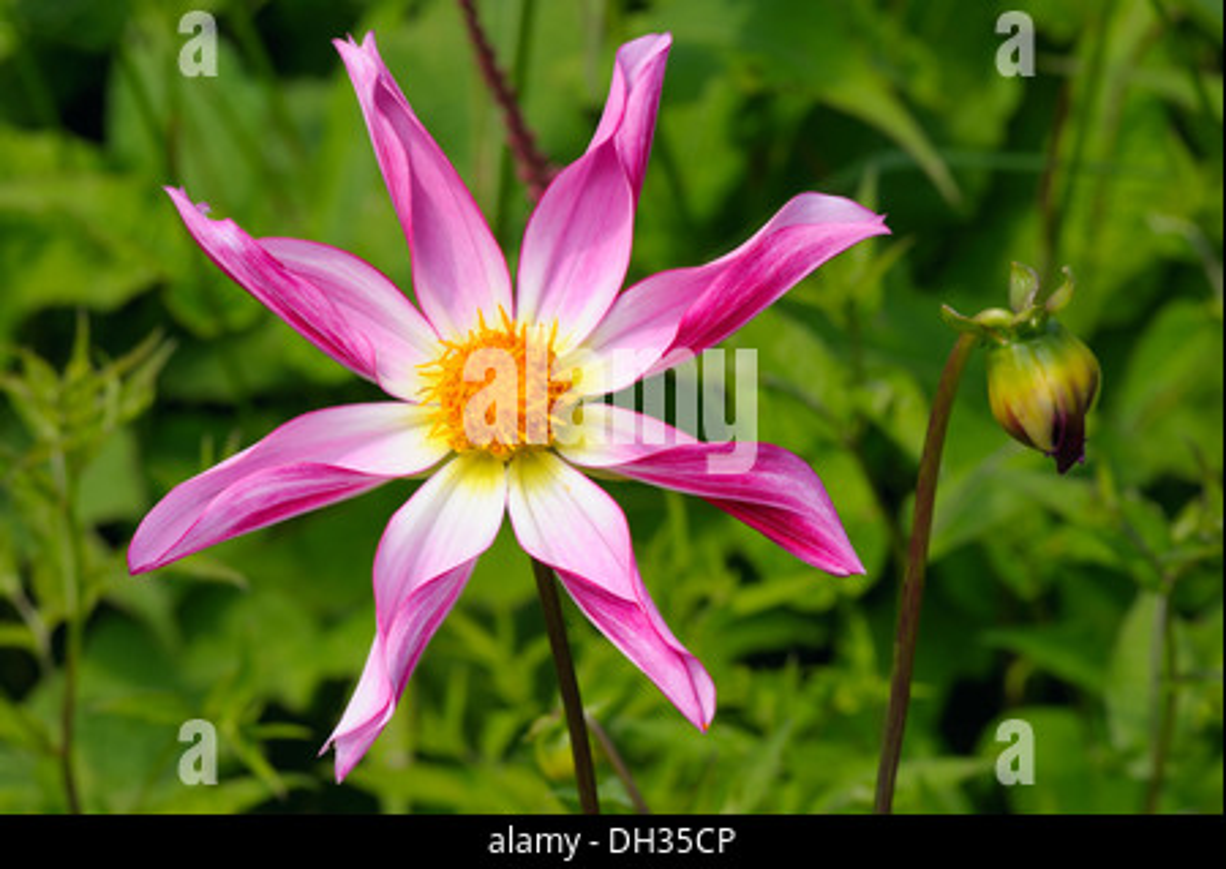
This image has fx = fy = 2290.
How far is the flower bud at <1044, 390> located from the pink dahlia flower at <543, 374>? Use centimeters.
8 centimetres
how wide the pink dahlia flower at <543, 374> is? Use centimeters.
10 centimetres
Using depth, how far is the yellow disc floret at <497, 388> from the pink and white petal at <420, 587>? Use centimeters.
5 centimetres
